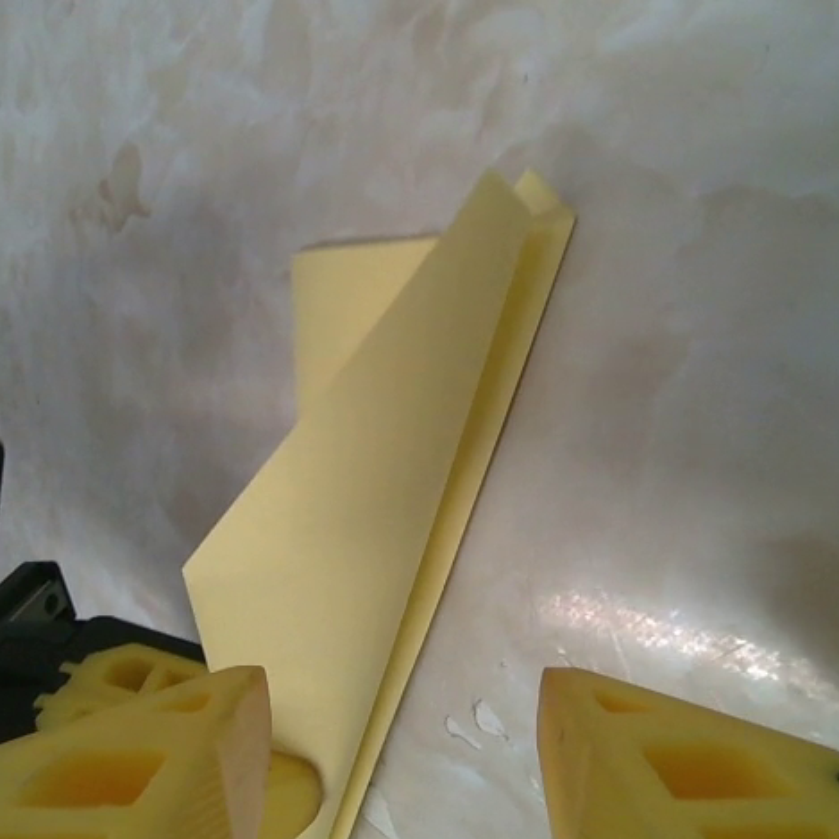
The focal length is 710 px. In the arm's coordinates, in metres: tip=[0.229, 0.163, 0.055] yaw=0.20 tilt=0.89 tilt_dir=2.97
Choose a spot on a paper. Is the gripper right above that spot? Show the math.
Paper: at (315, 582)
Where the gripper would land: (599, 610)
Gap right in the image: about -0.045 m
Gap up in the image: about 0.001 m
Image right, in the arm's axes = (cos(yaw), sin(yaw)) = (cos(0.20), sin(0.20)) = (0.980, 0.199)
Image up, in the arm's axes = (-sin(yaw), cos(yaw)) = (-0.199, 0.980)
Move = gap right * image right + gap up * image up = -0.045 * (0.980, 0.199) + 0.001 * (-0.199, 0.980) = (-0.044, -0.008) m
New position = tip + move = (0.229, 0.163) + (-0.044, -0.008) = (0.185, 0.155) m
Distance to move = sqrt((-0.044)^2 + (-0.008)^2) = 0.045 m
Lined up (within 0.02 m)? 0.045 >= 0.02, so no
